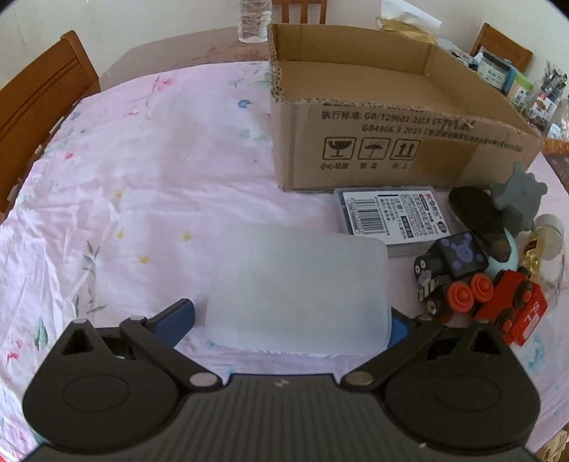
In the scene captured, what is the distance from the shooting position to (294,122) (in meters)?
0.138

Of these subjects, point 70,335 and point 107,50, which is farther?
point 107,50

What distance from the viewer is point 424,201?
0.588 ft

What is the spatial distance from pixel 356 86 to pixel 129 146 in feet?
0.856

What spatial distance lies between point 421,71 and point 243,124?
0.306 meters

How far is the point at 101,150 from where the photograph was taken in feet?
0.740

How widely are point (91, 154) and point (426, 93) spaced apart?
417 mm

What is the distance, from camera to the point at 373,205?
0.579ft

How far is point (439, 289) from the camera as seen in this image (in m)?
0.131

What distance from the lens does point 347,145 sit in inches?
6.09

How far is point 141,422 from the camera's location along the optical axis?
4.0 cm

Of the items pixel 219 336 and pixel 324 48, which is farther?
pixel 324 48

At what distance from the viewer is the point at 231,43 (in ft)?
1.298

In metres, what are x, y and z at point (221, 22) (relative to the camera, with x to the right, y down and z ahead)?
(-0.276, -0.991, 0.887)

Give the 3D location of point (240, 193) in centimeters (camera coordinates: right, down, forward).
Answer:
(-3.0, -3.3, 19.2)

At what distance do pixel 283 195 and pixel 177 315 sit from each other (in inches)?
4.45

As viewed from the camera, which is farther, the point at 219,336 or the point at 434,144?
the point at 434,144

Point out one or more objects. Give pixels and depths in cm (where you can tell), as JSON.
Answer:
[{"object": "water bottle", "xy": [254, 21]}, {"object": "empty cardboard box", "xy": [391, 135], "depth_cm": 14.8}, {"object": "frosted translucent plastic box", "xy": [302, 287]}, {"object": "labelled clear case", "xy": [386, 213]}, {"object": "grey toy", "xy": [521, 199]}, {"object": "gold-filled jar", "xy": [542, 241]}]
